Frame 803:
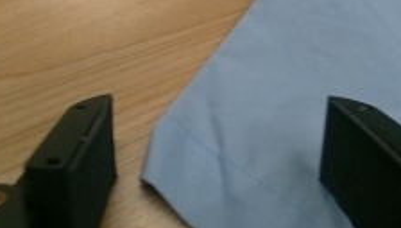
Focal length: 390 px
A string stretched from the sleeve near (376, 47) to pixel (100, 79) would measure 92 millimetres.
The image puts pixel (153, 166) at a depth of 104 millimetres.
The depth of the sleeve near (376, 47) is 132 millimetres.
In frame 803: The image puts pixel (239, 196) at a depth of 103 millimetres.
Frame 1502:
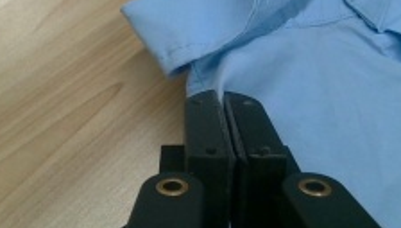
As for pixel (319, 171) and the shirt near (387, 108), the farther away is the shirt near (387, 108).
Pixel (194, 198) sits 68 millimetres from the camera.
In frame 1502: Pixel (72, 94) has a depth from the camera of 148 millimetres.
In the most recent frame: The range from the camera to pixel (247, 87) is 121 millimetres.
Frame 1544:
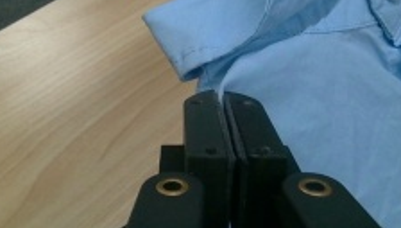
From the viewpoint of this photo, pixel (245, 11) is 109 millimetres away.
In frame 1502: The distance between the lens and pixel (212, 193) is 77 millimetres.
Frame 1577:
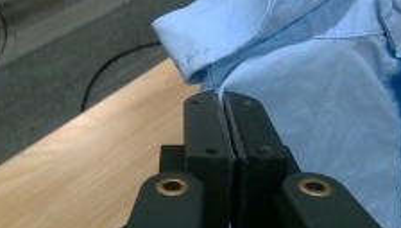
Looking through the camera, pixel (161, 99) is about 373 millimetres away.
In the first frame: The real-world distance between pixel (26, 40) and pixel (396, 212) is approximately 115 millimetres.
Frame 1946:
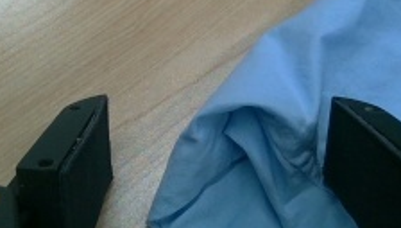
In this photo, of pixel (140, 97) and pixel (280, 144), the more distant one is pixel (140, 97).
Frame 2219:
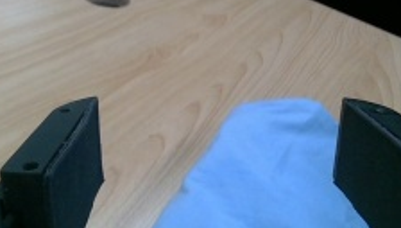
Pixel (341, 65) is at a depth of 401 millimetres.
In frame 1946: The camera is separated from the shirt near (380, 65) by 110 millimetres.
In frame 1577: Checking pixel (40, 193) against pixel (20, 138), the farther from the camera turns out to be pixel (20, 138).
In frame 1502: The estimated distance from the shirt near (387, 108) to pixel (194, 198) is 99 millimetres.
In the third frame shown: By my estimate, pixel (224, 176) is 75 millimetres from the camera.
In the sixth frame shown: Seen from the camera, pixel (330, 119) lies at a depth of 297 millimetres.
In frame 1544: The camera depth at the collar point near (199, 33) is 106 millimetres.
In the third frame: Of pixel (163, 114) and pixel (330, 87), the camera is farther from pixel (163, 114).
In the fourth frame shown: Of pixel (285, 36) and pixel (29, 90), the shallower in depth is pixel (285, 36).
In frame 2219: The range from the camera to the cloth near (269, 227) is 210 millimetres.
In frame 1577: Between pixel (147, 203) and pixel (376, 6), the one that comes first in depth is pixel (147, 203).
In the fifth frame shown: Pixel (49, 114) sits 112 millimetres from the camera.
